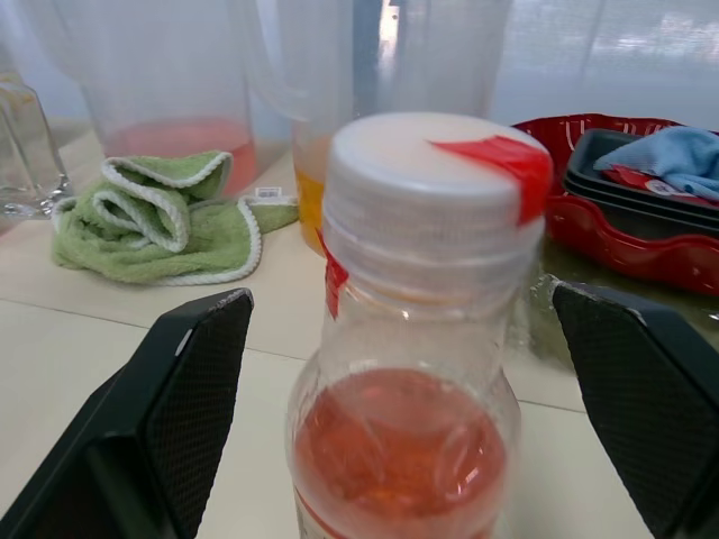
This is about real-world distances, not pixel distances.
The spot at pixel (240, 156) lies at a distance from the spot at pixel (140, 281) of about 19.8 cm.
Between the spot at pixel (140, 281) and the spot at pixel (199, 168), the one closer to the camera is the spot at pixel (140, 281).
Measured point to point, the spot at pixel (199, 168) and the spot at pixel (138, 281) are 12.9 cm apart.
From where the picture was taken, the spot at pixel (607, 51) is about 55.1 cm away.
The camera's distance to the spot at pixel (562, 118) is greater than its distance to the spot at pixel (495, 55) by 6.8 cm.
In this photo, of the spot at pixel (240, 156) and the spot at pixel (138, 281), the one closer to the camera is the spot at pixel (138, 281).
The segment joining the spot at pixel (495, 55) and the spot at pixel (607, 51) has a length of 33.5 cm.
